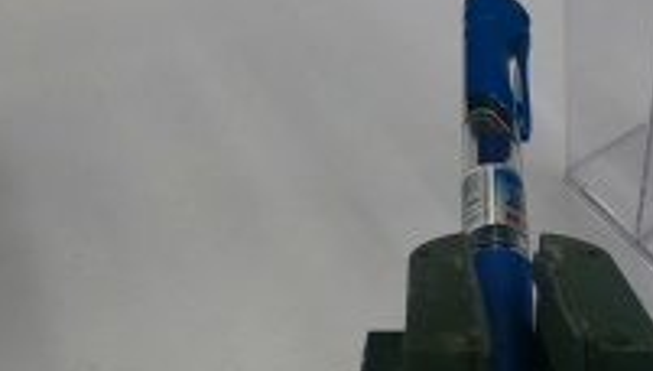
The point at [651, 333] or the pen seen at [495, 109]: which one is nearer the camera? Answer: the point at [651, 333]
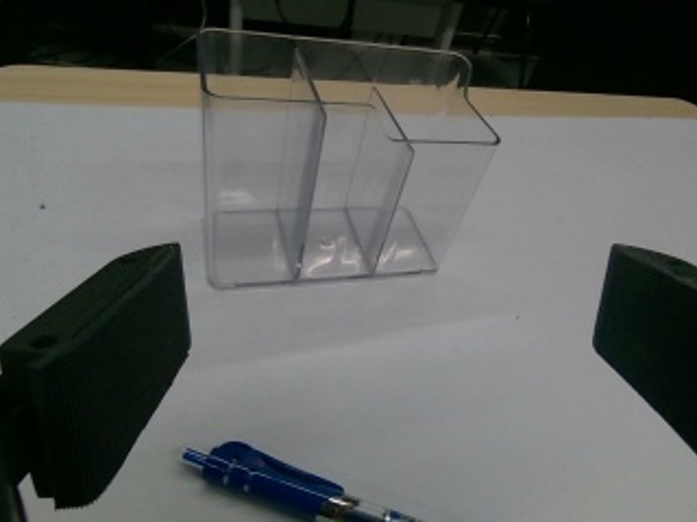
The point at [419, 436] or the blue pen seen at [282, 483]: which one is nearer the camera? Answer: the blue pen seen at [282, 483]
